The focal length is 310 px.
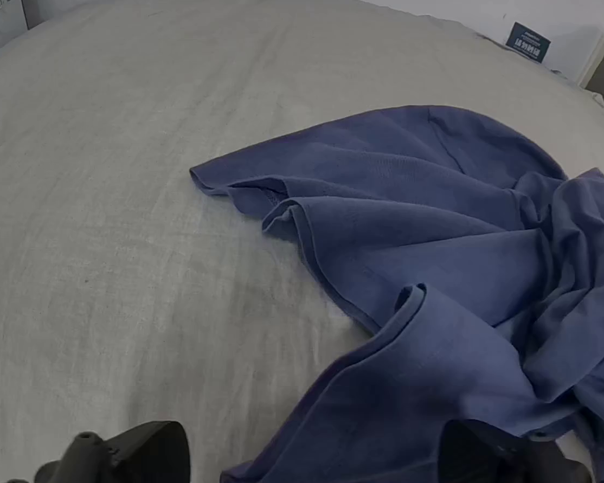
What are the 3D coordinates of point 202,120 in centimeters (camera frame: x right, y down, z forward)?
(-7.7, -9.6, 22.3)

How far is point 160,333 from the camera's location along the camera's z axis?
12.8 centimetres

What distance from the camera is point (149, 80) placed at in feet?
0.86

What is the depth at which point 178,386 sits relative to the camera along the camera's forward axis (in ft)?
0.38

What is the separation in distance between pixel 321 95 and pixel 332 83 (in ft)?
0.11

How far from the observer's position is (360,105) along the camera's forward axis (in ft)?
0.85

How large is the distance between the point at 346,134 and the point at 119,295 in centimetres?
18.1

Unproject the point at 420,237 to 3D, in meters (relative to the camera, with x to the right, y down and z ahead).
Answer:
(0.062, -0.003, 0.155)

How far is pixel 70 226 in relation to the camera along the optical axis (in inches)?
6.13

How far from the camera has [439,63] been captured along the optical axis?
38.8 centimetres

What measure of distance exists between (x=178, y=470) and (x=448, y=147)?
10.93 inches

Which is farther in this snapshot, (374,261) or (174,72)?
(174,72)

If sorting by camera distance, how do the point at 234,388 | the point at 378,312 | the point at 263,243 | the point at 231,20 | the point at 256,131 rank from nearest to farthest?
the point at 234,388 < the point at 378,312 < the point at 263,243 < the point at 256,131 < the point at 231,20

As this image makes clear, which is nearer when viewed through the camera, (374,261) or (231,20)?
(374,261)

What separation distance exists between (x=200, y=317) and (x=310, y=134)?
14.5cm

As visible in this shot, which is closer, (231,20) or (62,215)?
(62,215)

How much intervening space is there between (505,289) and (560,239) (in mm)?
59

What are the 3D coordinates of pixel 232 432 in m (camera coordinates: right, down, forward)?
(-0.029, 0.077, 0.107)

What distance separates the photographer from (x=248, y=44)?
0.33m

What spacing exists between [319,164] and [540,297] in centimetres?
16.2

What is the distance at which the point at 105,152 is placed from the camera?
0.643ft

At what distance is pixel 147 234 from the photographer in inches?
6.20

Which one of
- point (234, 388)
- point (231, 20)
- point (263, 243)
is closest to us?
point (234, 388)
